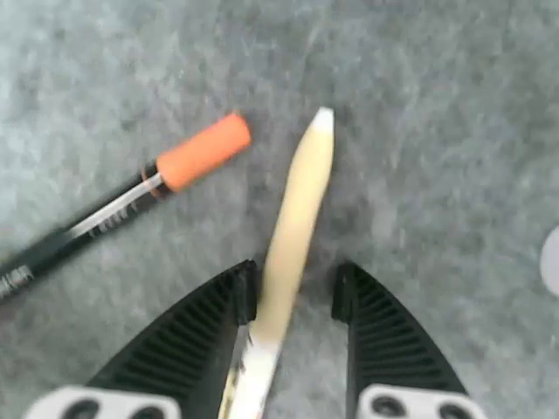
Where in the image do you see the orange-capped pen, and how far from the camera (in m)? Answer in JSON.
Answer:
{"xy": [132, 205], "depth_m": 0.121}

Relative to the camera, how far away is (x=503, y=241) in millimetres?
119

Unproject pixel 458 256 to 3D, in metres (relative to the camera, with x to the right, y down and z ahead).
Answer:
(0.052, 0.014, 0.120)

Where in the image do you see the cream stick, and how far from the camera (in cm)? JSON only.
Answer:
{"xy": [297, 201], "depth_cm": 11.2}

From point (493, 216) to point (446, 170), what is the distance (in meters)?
0.020

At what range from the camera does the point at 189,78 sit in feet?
0.371

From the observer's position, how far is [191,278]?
12.5 cm

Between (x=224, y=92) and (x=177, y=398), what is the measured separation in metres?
0.080

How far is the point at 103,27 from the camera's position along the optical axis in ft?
0.366

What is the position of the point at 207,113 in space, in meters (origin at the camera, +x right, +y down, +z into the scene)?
(-0.023, -0.028, 0.115)

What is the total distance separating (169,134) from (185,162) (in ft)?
0.039

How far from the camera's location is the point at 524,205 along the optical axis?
116mm

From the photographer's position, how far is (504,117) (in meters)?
0.112

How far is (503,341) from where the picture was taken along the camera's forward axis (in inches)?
4.93

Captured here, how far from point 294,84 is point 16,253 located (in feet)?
0.338

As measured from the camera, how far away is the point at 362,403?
7.4 centimetres
